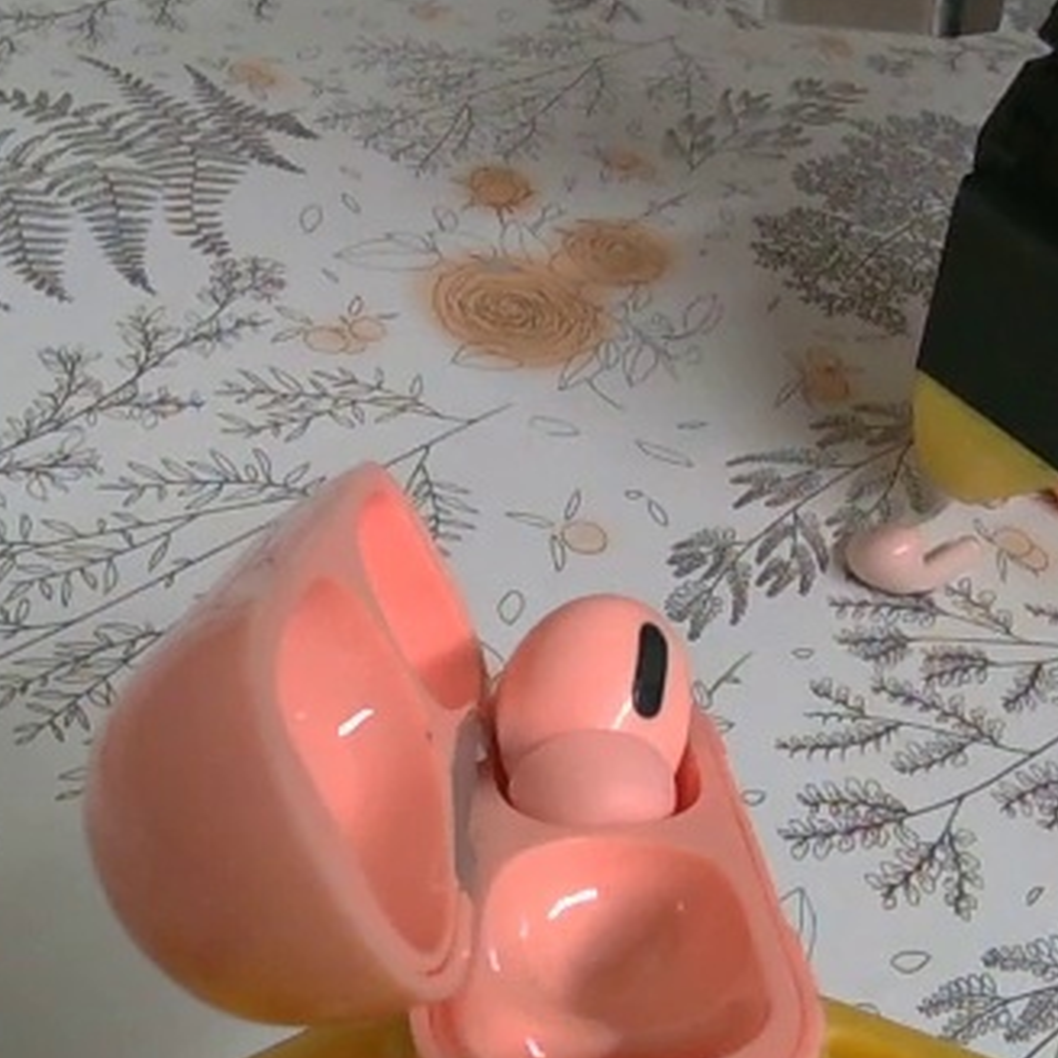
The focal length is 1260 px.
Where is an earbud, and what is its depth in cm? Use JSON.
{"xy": [595, 688], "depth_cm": 9.0}
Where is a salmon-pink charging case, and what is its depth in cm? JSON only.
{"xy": [317, 856], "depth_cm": 6.1}
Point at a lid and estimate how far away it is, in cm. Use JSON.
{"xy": [272, 795], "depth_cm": 6.1}
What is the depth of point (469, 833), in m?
0.08
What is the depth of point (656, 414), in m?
0.28
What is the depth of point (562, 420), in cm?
27.6
